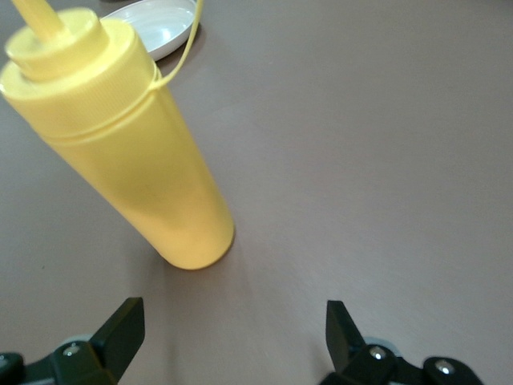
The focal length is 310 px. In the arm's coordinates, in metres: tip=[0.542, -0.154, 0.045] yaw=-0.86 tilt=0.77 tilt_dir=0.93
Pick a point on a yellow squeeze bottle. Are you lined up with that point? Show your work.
Yellow squeeze bottle: at (81, 76)
Where the gripper would land if lowered vertically: (257, 328)
Error right in the picture ≈ -0.027 m
Error up in the picture ≈ 0.048 m
Picture right, in the arm's axes = (cos(yaw), sin(yaw)) = (cos(-0.86), sin(-0.86)) = (0.652, -0.758)
Picture up, in the arm's axes = (-sin(yaw), cos(yaw)) = (0.758, 0.652)
Move = error right * picture right + error up * picture up = -0.027 * (0.652, -0.758) + 0.048 * (0.758, 0.652) = (0.019, 0.052) m
New position = tip + move = (0.542, -0.154) + (0.019, 0.052) = (0.561, -0.102) m
Length of the move = sqrt(0.019^2 + 0.052^2) = 0.055 m
Lined up (within 0.02 m)? 0.055 >= 0.02, so no
